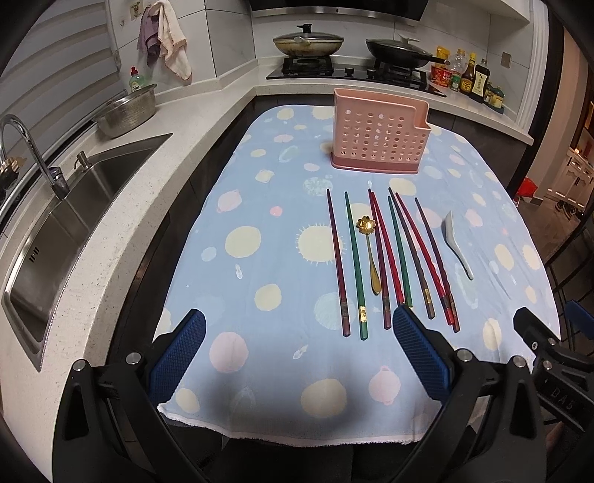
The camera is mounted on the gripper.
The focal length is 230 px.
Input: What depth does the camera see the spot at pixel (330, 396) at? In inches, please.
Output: 7.7 in.
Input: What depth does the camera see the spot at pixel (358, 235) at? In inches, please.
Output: 12.6 in.
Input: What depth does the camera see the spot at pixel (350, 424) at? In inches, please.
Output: 6.8 in.
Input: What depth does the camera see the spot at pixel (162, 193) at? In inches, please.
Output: 12.5 in.
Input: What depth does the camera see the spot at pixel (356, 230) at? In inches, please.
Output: 12.9 in.
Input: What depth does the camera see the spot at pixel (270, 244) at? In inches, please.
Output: 12.4 in.
